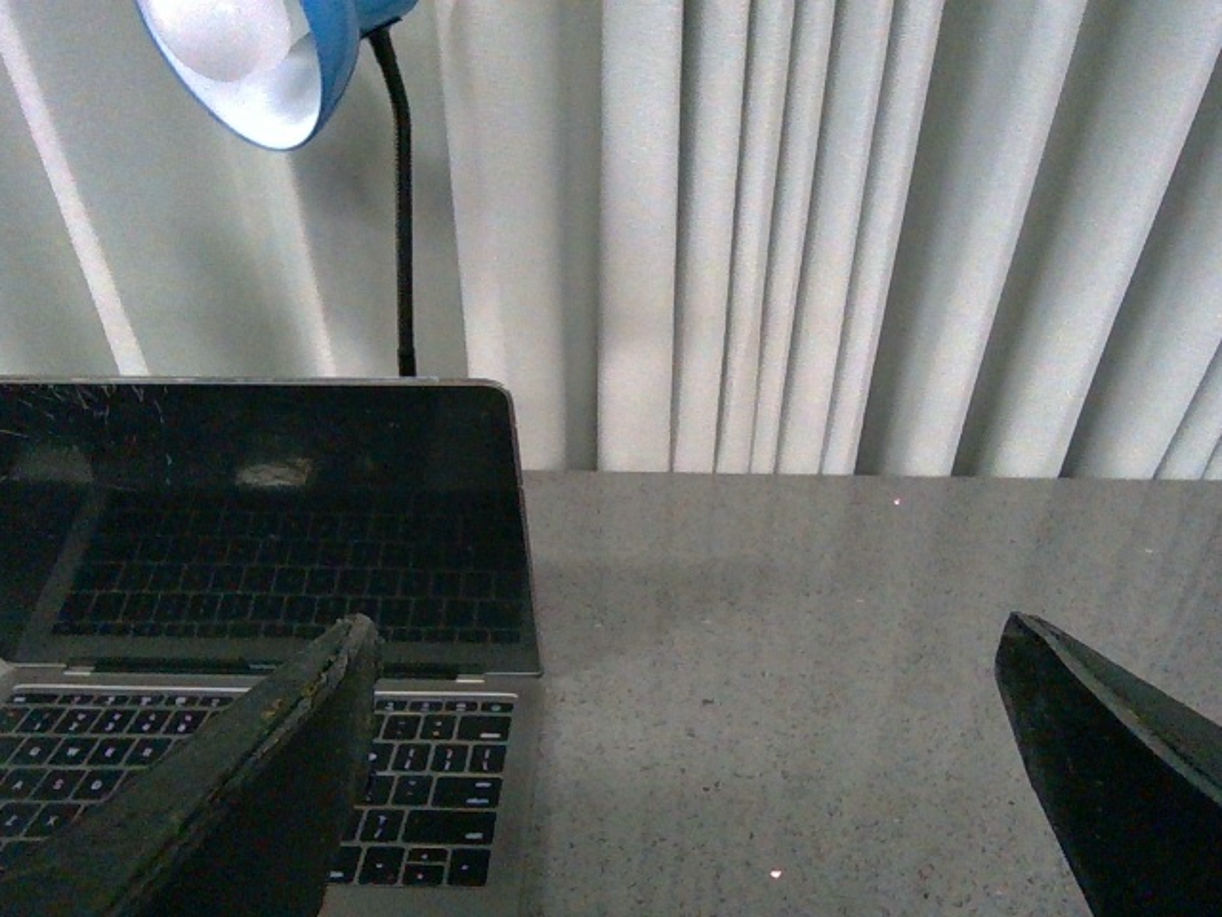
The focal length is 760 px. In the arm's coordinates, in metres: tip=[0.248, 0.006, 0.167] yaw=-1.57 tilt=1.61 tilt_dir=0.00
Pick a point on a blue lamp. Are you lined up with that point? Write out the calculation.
Blue lamp: pixel (249, 58)
Going straight down, the gripper lands: below the picture
Gap right in the picture ≈ -0.175 m
Gap up in the picture ≈ 0.319 m
Picture right, in the arm's axes = (cos(yaw), sin(yaw)) = (cos(-1.57), sin(-1.57)) = (0.001, -1.000)
Picture up, in the arm's axes = (-sin(yaw), cos(yaw)) = (1.000, 0.001)
Move = gap right × picture right + gap up × picture up = -0.175 × (0.001, -1.000) + 0.319 × (1.000, 0.001) = (0.319, 0.175) m
Target = tip + move = (0.248, 0.006) + (0.319, 0.175) = (0.567, 0.181) m
Length of the move = √(0.319² + 0.175²) = 0.364 m
Lined up (within 0.02 m)? 0.364 ≥ 0.02, so no
